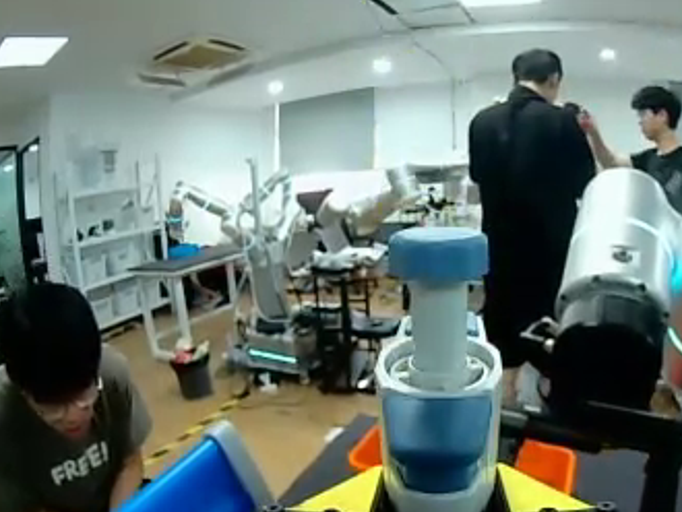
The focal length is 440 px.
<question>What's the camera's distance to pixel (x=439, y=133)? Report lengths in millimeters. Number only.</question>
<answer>5278</answer>
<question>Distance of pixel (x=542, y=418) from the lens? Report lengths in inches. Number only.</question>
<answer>9.6</answer>
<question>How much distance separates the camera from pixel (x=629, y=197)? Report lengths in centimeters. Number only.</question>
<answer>33.5</answer>
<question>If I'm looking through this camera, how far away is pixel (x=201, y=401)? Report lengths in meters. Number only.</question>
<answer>2.559</answer>
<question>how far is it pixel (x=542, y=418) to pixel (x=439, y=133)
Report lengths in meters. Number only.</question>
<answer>5.406</answer>
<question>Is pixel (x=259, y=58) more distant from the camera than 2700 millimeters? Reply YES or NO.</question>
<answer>YES</answer>
